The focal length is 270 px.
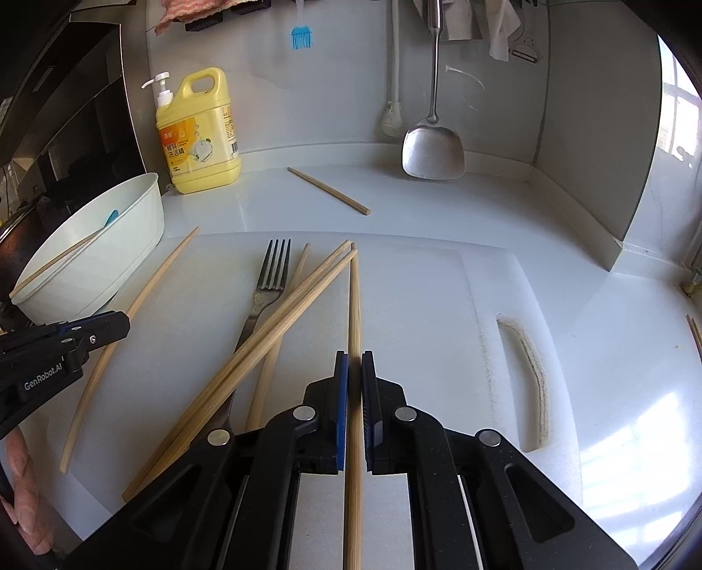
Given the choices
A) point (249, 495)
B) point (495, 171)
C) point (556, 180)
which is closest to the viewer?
point (249, 495)

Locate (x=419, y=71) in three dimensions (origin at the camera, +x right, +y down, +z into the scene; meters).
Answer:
(0.107, -0.364, 0.306)

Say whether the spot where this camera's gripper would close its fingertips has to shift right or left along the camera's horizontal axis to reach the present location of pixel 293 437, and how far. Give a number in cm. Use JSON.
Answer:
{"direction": "left", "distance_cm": 1.7}

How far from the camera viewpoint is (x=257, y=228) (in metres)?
0.281

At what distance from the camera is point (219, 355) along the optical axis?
15.4 centimetres

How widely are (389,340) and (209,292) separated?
5.74 inches

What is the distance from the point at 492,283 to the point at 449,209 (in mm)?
147

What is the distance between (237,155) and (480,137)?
1.400 ft

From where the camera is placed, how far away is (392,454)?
0.065m

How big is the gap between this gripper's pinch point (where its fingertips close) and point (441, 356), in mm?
55

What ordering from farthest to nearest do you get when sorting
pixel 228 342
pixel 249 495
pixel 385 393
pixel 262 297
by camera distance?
pixel 262 297, pixel 228 342, pixel 385 393, pixel 249 495

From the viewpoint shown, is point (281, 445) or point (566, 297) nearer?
point (281, 445)

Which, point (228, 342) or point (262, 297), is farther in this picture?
point (262, 297)

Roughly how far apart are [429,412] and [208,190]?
0.473 m

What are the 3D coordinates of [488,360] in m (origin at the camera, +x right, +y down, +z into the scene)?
(0.082, 0.037, 0.146)

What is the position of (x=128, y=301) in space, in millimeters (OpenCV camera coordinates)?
(-216, 2, 194)

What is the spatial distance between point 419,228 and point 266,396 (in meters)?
0.220

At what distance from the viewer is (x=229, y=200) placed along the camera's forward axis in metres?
0.352

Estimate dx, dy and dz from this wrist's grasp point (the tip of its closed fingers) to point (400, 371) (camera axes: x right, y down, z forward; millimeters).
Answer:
(26, 3, 16)

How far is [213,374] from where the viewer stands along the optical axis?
14.4cm

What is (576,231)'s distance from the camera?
0.922 feet

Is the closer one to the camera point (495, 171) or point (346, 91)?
point (346, 91)

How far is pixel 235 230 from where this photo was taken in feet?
0.928

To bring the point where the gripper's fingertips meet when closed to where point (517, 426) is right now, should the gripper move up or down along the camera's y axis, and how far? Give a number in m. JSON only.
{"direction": "down", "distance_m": 0.033}

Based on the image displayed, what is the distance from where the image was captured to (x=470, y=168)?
409 mm

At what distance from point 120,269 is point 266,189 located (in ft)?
0.790

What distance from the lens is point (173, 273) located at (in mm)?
217
